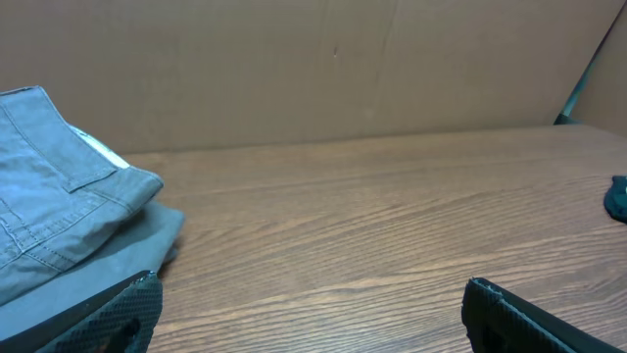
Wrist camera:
For the next grasp on the grey garment near 133,251, shift left or shift right?
(1) left (2) right
=> (1)
Question for the scene: gripper goes 0.27 metres ahead in its facing direction — is the grey garment near 133,251 still beyond it?
(1) No (2) Yes
=> (1)
